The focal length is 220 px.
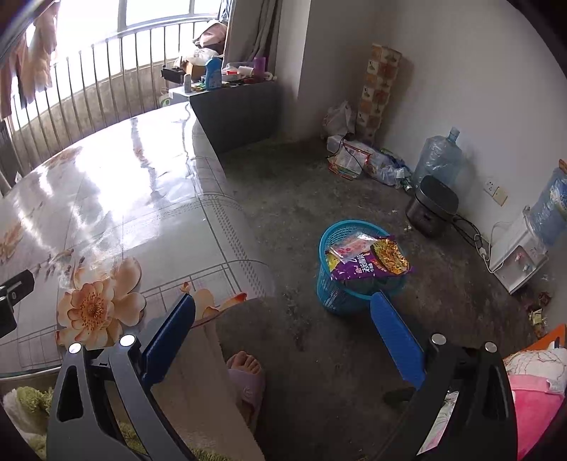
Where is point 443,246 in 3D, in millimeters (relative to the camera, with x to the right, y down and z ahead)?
(827, 61, 892)

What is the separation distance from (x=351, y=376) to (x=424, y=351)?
24.34 inches

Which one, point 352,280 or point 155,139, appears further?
point 352,280

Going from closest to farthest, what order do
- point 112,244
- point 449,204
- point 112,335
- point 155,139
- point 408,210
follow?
1. point 112,335
2. point 112,244
3. point 155,139
4. point 449,204
5. point 408,210

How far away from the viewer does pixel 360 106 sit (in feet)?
4.092

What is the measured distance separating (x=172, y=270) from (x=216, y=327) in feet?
1.662

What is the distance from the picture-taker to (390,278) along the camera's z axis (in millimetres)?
499

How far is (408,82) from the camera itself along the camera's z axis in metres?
1.010

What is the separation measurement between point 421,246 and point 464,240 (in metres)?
0.412

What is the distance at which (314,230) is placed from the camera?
0.882 meters

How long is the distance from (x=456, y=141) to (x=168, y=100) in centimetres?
252.2

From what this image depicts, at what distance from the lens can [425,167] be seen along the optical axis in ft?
3.382

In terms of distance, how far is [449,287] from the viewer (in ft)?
2.423

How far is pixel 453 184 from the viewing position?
1085 mm

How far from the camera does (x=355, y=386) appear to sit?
50.2cm

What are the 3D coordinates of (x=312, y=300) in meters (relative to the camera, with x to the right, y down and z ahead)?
(0.097, 0.214, 0.683)

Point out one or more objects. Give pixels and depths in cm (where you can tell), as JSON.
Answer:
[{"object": "purple slipper", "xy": [250, 387], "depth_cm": 42.9}, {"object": "purple noodle packet", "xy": [369, 264], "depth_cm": 47.8}, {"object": "dispenser", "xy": [517, 255]}, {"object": "rice cooker", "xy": [431, 207], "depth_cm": 81.5}, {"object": "blue plastic basket", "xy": [331, 296], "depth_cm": 56.8}]

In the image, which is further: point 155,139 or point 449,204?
point 449,204
